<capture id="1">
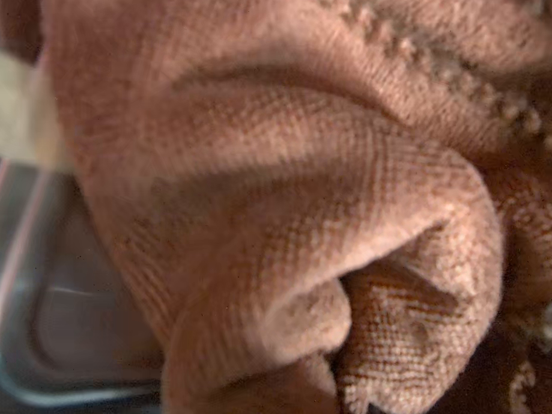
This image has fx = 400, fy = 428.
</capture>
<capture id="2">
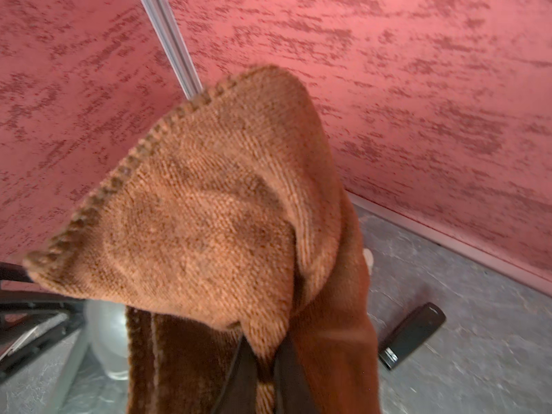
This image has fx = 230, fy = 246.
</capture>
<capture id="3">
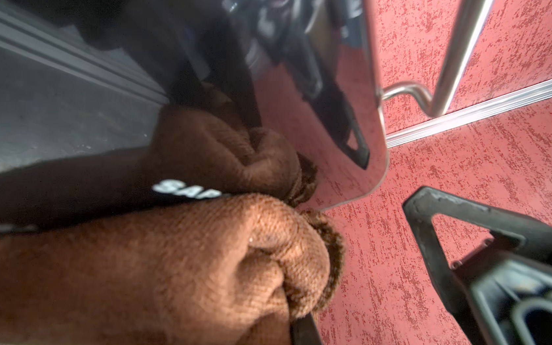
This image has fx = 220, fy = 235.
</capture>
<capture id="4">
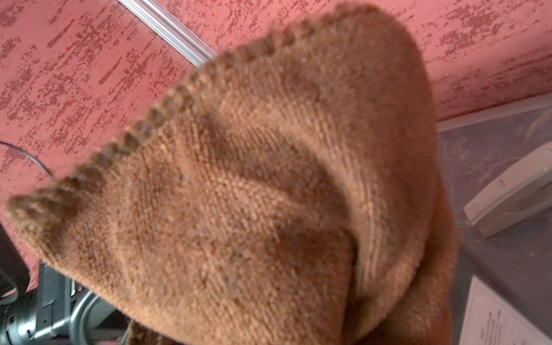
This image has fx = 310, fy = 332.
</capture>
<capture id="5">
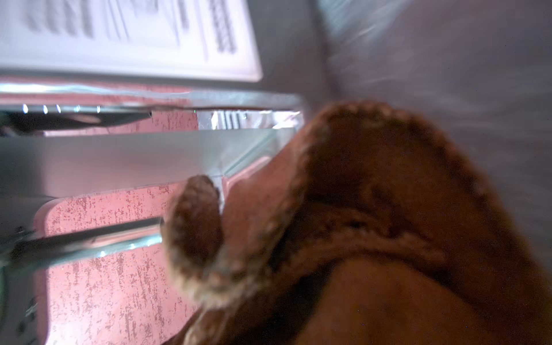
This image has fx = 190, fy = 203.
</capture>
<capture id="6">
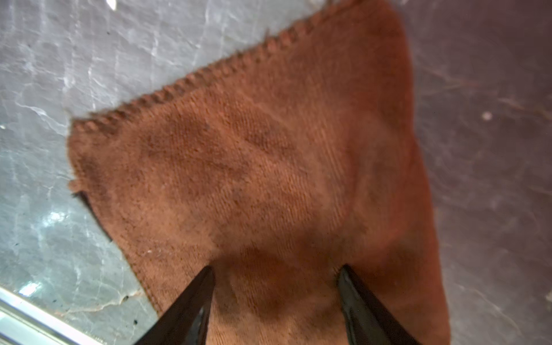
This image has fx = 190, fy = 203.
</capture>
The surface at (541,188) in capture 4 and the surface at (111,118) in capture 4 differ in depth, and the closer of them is the surface at (541,188) in capture 4.
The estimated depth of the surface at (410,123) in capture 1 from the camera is 7 centimeters.
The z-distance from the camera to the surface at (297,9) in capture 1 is 6 centimeters.
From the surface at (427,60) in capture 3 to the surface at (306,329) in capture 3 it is 67 centimeters.
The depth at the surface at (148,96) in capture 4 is 63 centimeters.
